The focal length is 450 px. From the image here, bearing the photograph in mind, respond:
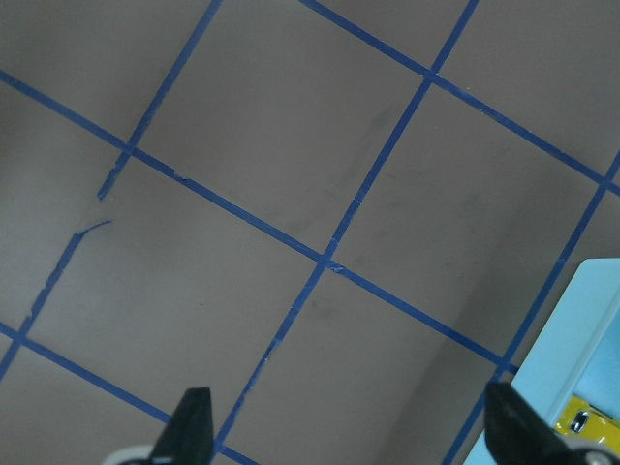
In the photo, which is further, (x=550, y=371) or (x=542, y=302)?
(x=542, y=302)

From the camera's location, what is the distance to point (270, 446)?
0.512m

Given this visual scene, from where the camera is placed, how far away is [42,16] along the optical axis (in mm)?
486

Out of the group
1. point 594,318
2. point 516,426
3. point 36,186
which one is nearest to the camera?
point 516,426

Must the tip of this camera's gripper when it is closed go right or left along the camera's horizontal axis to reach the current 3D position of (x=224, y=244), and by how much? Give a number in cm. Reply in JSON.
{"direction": "left", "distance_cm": 10.9}

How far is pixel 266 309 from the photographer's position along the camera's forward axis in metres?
0.506

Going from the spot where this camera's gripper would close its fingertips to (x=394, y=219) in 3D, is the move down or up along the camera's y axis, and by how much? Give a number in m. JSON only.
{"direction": "up", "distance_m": 0.072}

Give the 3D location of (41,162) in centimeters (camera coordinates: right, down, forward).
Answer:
(-29.6, -7.7, 49.1)

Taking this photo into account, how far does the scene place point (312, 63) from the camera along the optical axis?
0.498 metres

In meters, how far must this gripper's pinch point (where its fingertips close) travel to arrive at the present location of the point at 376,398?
0.382

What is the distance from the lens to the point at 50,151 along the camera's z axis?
49.1cm

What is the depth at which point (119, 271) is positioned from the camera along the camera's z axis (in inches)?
19.61

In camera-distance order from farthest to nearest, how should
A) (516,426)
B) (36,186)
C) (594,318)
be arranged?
(36,186) > (594,318) > (516,426)

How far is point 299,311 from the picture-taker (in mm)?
507

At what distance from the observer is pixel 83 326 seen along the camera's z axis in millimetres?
499

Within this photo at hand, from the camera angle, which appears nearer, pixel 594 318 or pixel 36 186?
pixel 594 318

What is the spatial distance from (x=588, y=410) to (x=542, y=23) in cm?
43.3

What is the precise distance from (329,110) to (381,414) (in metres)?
0.348

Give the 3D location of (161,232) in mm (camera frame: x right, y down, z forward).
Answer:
(-167, 0, 498)

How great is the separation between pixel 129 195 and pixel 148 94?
0.112 m

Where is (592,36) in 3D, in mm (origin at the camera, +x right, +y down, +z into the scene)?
(318, -223, 508)

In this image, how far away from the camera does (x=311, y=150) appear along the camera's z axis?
501 mm

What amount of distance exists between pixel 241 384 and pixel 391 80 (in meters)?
0.379

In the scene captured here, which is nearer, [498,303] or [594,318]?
[594,318]

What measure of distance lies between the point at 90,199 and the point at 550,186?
51.5cm

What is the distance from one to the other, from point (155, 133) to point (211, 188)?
0.086 m

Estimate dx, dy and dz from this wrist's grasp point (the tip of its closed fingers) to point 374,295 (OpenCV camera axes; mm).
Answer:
(59, 14, 349)
